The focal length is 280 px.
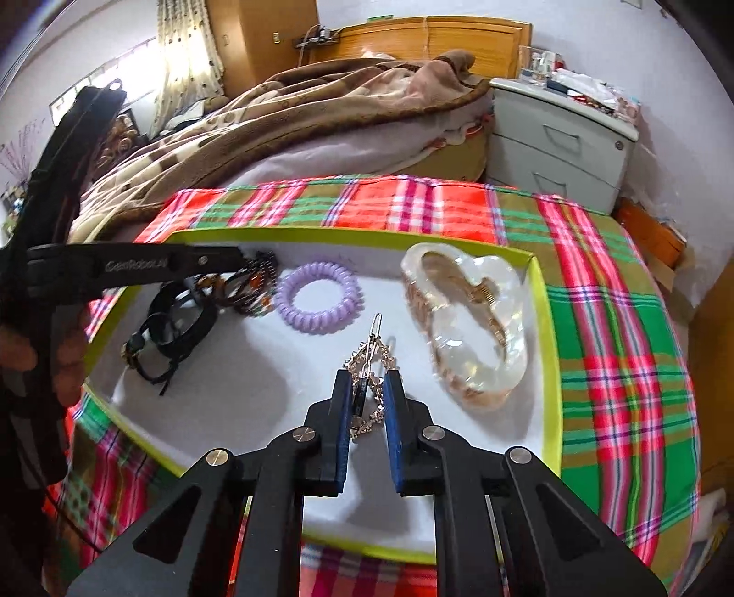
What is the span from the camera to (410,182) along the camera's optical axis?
24.2cm

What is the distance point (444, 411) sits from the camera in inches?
4.83

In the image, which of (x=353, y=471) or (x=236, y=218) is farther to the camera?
(x=236, y=218)

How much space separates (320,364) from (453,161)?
69.1 cm

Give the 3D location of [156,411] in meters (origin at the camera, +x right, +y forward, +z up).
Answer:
(-0.128, 0.130, -0.063)

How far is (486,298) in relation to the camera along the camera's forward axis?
0.128 m

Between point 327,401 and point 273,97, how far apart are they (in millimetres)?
1231

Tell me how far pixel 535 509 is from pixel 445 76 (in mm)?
837

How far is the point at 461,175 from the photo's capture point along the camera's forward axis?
681 mm

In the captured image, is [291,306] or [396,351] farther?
[291,306]

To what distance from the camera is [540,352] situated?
0.114 metres

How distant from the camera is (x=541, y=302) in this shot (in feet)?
0.397

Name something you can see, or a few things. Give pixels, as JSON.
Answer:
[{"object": "black strap bracelet", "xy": [174, 326]}, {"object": "purple coil hair tie", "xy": [319, 299]}, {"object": "gold chain hair clip", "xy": [365, 368]}]

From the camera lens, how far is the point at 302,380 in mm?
140

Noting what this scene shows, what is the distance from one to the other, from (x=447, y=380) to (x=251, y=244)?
15.7cm

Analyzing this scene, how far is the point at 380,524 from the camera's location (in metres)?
0.093

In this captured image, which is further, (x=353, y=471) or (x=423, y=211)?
(x=423, y=211)

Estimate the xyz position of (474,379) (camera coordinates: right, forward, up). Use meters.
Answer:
(0.040, 0.096, -0.026)
